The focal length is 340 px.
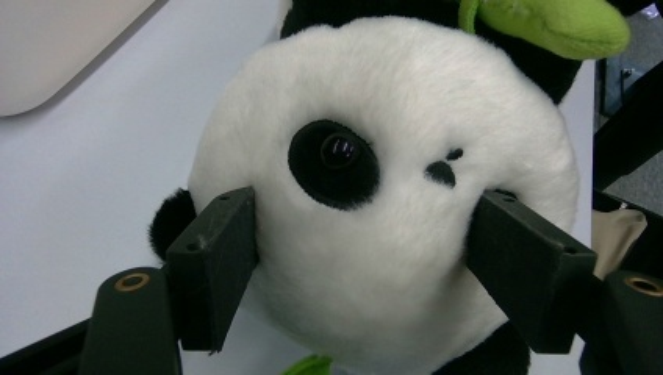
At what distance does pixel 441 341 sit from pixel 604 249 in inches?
12.79

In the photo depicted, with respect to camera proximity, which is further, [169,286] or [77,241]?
[77,241]

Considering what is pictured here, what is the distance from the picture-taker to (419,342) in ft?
0.295

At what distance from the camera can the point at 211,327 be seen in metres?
0.066

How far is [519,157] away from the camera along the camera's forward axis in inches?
3.32

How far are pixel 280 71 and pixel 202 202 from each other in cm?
4.1

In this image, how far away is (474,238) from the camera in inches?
3.33

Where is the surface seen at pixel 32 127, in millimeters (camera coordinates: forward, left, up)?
(189, 167, 34)

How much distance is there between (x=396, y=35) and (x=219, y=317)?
0.248 ft

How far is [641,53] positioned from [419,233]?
1.699 meters

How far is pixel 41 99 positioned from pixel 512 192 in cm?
23.3

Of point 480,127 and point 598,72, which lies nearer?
point 480,127

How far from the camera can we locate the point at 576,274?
6.1 centimetres

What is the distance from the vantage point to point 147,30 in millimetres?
225

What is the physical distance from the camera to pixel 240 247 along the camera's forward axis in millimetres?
78

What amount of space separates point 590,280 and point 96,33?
0.827 feet

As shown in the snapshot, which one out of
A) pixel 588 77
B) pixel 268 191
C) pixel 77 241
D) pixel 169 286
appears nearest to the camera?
pixel 169 286

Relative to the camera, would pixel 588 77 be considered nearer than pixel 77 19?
No

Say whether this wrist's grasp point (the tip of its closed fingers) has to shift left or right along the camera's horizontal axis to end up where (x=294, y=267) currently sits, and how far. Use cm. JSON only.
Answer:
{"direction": "left", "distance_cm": 2.0}

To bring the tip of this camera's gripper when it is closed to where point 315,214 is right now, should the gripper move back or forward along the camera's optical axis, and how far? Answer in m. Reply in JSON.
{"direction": "back", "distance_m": 0.031}

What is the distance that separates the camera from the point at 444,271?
84 millimetres

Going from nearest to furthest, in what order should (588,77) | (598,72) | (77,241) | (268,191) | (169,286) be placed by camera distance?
1. (169,286)
2. (268,191)
3. (77,241)
4. (588,77)
5. (598,72)

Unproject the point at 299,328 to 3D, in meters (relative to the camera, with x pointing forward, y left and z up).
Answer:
(0.093, 0.008, -0.039)

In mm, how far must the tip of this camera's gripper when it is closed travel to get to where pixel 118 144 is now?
155

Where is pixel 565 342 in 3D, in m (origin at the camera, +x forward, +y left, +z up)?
(0.065, -0.046, -0.030)

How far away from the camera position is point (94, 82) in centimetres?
20.5

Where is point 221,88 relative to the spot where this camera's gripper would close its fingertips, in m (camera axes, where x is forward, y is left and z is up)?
(0.101, 0.079, 0.069)
